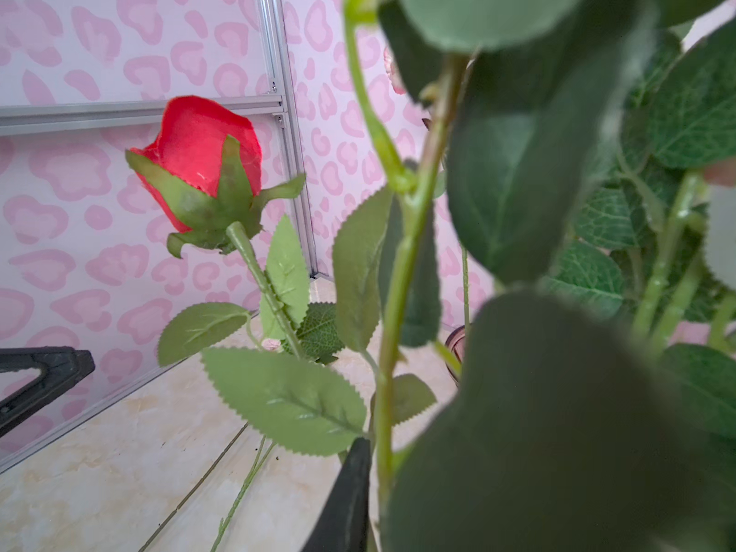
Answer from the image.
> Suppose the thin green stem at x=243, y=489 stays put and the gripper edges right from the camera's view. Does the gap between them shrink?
no
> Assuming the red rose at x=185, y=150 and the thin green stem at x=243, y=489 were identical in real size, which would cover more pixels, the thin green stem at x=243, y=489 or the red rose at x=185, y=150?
the red rose
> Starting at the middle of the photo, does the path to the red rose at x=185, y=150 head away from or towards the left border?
towards
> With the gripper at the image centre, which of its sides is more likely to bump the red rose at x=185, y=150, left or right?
left
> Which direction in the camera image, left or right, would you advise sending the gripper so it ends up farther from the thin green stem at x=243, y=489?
right
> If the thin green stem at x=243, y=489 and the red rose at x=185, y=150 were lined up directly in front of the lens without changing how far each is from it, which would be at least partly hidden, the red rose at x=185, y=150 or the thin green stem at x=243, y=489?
the thin green stem
